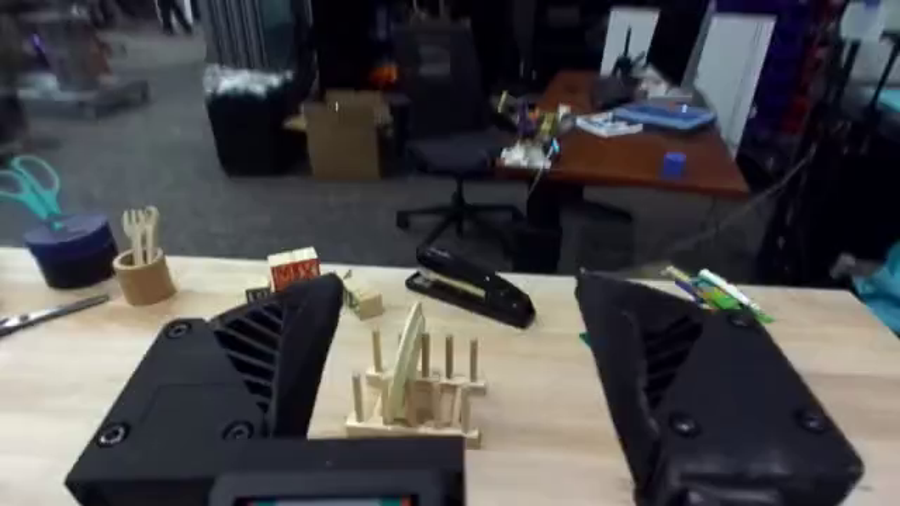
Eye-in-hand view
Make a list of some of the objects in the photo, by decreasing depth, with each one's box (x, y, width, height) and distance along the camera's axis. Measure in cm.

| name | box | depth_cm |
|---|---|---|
| cardboard box | [304, 90, 87, 90] | 319.8 |
| black office chair | [394, 22, 128, 232] | 257.1 |
| brown wooden desk | [498, 70, 250, 203] | 151.8 |
| dark blue container | [24, 214, 94, 76] | 69.3 |
| wooden fork | [122, 209, 23, 58] | 68.8 |
| black stapler | [406, 246, 128, 83] | 67.5 |
| wooden cup | [112, 249, 64, 57] | 66.8 |
| wooden toy block | [245, 278, 28, 26] | 66.3 |
| wooden toy block | [267, 247, 54, 44] | 65.9 |
| wooden toy block | [343, 275, 41, 45] | 63.6 |
| wooden toy block | [345, 302, 142, 146] | 47.0 |
| wooden disc | [388, 302, 37, 114] | 44.5 |

